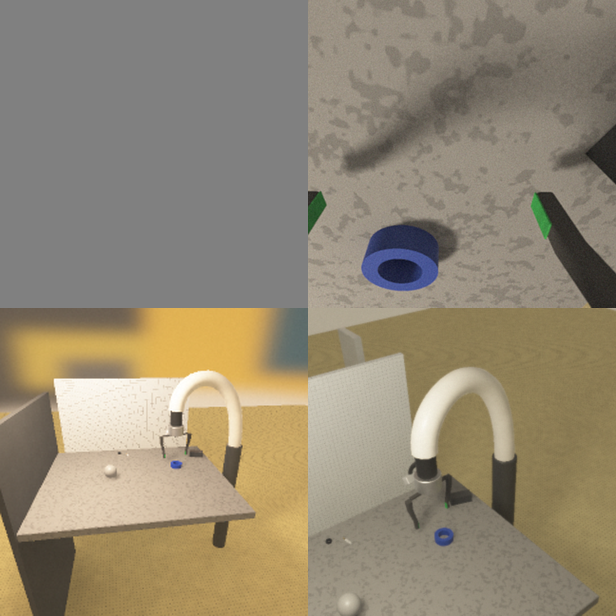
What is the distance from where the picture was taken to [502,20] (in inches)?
3.68

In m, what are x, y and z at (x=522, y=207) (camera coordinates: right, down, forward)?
(0.041, 0.036, 0.155)

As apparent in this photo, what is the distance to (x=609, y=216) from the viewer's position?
0.17 m

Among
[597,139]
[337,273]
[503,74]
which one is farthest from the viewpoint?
[337,273]

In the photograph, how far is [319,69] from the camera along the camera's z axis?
3.83 inches

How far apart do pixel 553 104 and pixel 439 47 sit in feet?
0.21

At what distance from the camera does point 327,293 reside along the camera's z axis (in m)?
0.20

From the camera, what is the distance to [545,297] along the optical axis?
227 millimetres

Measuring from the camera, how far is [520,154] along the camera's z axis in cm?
13.1

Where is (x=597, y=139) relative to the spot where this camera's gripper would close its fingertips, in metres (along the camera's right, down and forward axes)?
(0.093, -0.032, 0.013)

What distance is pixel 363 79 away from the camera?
10.1cm

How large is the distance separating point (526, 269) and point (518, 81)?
16.4cm

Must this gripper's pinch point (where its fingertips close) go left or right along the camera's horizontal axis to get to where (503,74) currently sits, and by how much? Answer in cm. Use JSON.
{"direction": "right", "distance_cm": 3.7}

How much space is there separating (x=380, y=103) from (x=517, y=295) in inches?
8.72

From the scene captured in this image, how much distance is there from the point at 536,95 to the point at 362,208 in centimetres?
12.8

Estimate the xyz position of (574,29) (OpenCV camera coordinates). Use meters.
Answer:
(0.047, -0.053, 0.098)

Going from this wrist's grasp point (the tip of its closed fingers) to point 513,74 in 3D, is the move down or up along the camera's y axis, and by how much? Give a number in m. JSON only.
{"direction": "up", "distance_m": 0.061}

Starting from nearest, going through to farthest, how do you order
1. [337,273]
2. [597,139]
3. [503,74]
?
1. [503,74]
2. [597,139]
3. [337,273]

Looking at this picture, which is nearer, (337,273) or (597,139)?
(597,139)

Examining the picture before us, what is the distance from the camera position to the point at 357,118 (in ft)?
0.37

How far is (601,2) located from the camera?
0.09 m

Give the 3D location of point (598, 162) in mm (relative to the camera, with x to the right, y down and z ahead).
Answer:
(71, 5, 122)

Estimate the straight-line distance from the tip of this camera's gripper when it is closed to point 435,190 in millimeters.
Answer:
26

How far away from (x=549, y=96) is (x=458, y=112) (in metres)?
0.05

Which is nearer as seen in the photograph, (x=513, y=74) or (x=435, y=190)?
(x=513, y=74)

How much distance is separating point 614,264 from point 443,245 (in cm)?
14.9
